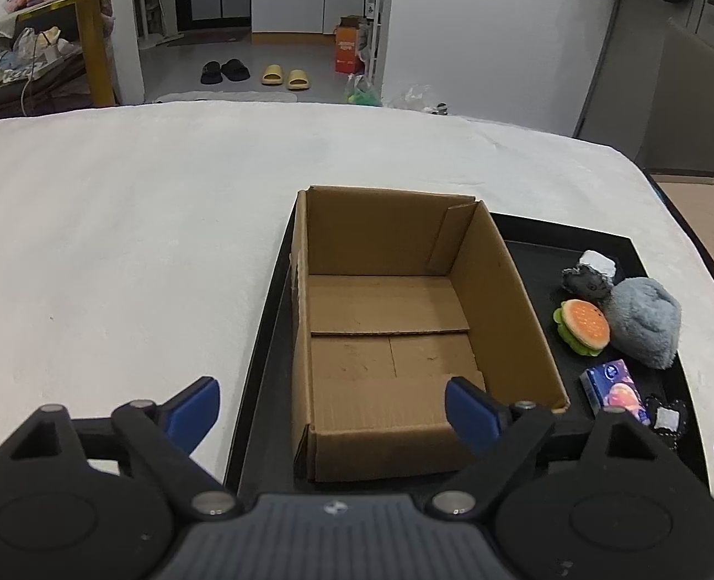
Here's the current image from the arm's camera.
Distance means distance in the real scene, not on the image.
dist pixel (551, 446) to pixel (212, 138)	565 millimetres
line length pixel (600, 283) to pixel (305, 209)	263 millimetres
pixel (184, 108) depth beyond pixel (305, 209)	317 millimetres
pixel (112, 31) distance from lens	1101 millimetres
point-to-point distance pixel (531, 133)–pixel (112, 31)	1462 millimetres
